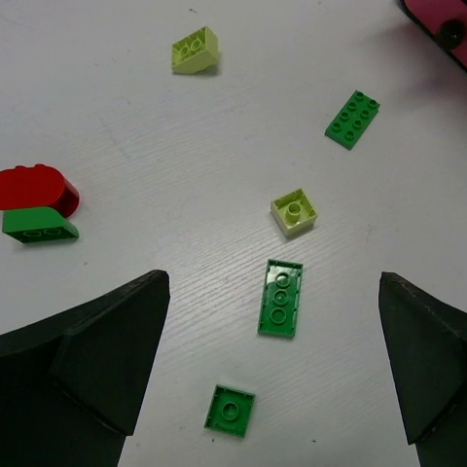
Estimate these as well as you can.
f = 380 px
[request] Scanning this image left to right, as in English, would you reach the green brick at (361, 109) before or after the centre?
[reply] after
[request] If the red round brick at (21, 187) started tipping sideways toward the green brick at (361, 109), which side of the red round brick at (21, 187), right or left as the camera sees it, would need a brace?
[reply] right
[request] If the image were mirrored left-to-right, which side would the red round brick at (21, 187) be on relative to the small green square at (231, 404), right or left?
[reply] right
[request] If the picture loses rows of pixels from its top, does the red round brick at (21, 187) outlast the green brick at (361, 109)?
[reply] yes
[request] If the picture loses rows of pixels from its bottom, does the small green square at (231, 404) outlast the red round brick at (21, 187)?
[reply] no
